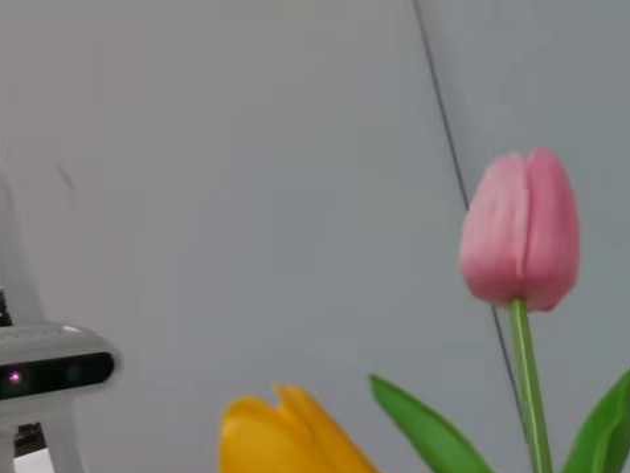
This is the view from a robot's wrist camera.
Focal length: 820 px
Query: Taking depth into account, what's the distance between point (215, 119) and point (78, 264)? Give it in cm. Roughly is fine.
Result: 16 cm
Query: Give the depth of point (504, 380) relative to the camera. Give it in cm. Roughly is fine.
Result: 76 cm
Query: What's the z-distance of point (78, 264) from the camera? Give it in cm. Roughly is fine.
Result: 64 cm
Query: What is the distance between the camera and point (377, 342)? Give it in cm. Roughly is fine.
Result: 72 cm
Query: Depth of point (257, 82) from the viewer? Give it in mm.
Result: 695 mm
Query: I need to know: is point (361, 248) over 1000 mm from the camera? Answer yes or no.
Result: no
